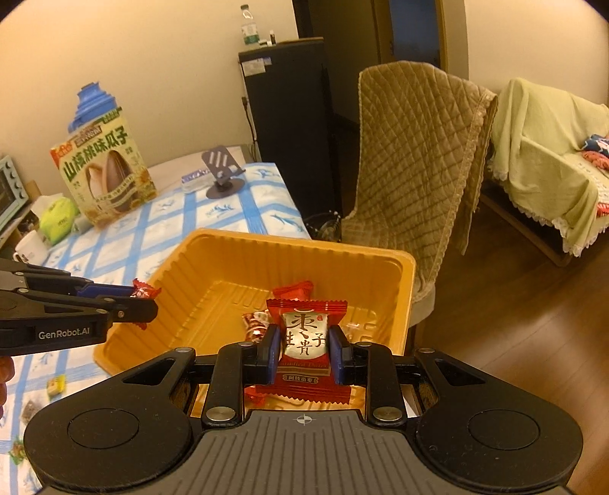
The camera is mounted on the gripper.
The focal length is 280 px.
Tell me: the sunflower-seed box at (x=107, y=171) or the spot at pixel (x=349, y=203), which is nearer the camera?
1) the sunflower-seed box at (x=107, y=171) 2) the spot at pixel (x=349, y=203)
1
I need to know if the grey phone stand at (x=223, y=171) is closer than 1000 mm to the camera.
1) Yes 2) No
1
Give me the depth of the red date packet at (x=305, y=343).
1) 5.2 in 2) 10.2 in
1
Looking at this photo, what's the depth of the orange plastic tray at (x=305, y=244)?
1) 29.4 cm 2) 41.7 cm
1
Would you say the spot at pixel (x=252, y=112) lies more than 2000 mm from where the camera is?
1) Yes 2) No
2
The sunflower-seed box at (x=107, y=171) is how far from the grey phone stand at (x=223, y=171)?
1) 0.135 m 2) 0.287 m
2
